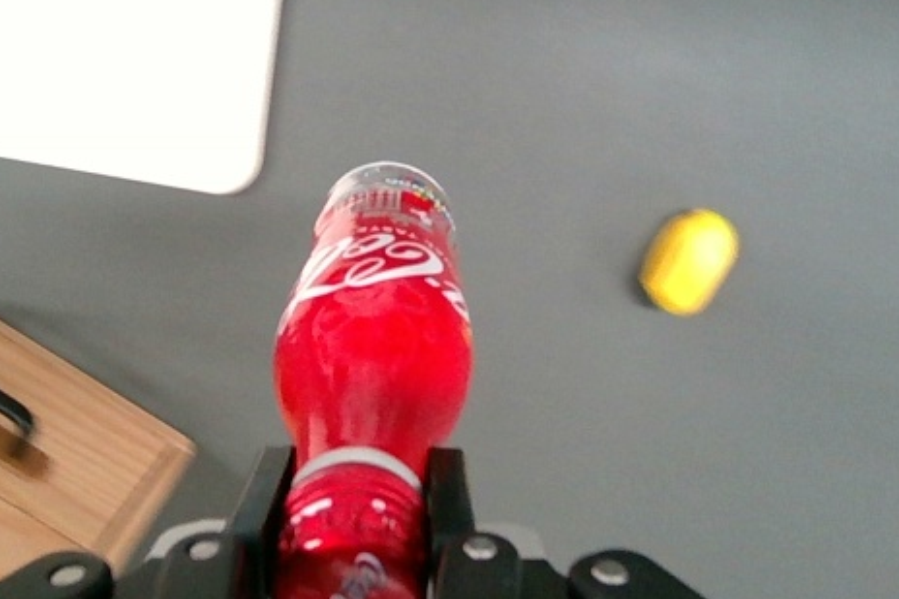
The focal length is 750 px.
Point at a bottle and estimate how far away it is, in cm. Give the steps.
Pixel: (372, 342)
Edge pixels: (281, 409), (462, 409)
Size in pixels = 462 - 281 = 181 px
Physical size ≈ 4.4 cm
Distance from the camera = focal length × physical size / size in pixels = 750 × 4.4 / 181 = 18.2 cm
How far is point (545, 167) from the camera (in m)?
0.58
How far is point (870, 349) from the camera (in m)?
0.61
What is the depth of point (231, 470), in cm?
65.7
